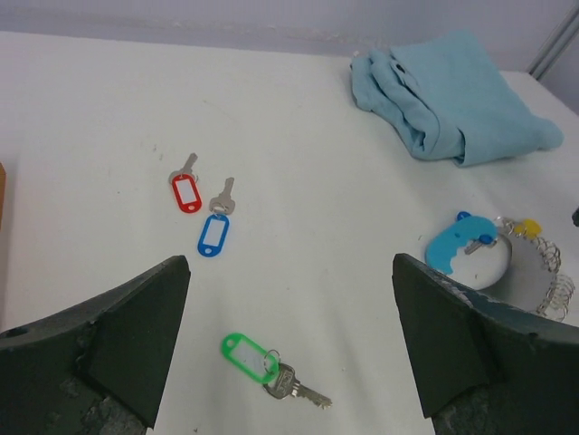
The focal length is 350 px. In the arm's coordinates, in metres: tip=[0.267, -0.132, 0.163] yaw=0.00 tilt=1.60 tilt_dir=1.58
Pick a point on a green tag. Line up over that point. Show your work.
Green tag: pixel (244, 352)
Spot straight below the gripper: (249, 375)
Error right in the image ≈ -0.005 m
Error up in the image ≈ 0.016 m
Image right, in the arm's axes = (cos(yaw), sin(yaw)) = (cos(0.00), sin(0.00)) = (1.000, 0.000)
Image up, in the arm's axes = (-sin(yaw), cos(yaw)) = (0.000, 1.000)
Move = error right × image right + error up × image up = -0.005 × (1.000, 0.000) + 0.016 × (0.000, 1.000) = (-0.005, 0.016) m
New position = tip + move = (0.267, -0.132) + (-0.005, 0.016) = (0.262, -0.116) m
Distance to move = √((-0.005)² + 0.016²) = 0.017 m
Lined up to begin with (within 0.02 m)? 0.017 < 0.02, so yes
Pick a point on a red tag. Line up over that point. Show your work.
Red tag: pixel (187, 197)
Spot straight below the gripper: (249, 375)
Error right in the image ≈ -0.074 m
Error up in the image ≈ 0.165 m
Image right, in the arm's axes = (cos(yaw), sin(yaw)) = (cos(0.00), sin(0.00)) = (1.000, 0.000)
Image up, in the arm's axes = (-sin(yaw), cos(yaw)) = (0.000, 1.000)
Move = error right × image right + error up × image up = -0.074 × (1.000, 0.000) + 0.165 × (0.000, 1.000) = (-0.074, 0.165) m
New position = tip + move = (0.267, -0.132) + (-0.074, 0.165) = (0.193, 0.033) m
Distance to move = √((-0.074)² + 0.165²) = 0.181 m
Lined up to begin with (within 0.02 m)? 0.181 ≥ 0.02, so no
